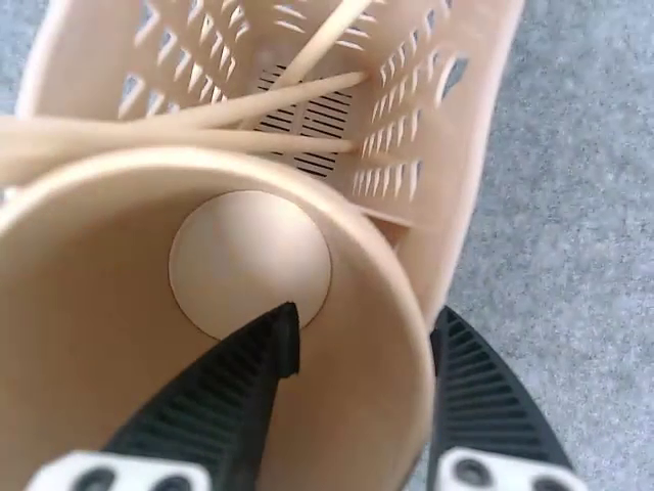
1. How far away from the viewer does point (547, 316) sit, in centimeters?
24.5 centimeters
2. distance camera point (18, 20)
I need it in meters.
0.219 meters
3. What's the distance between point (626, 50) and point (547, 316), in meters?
0.135 meters
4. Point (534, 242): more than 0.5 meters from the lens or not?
No
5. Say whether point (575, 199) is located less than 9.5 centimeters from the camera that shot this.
No
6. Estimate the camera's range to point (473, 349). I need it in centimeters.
11.0 centimeters
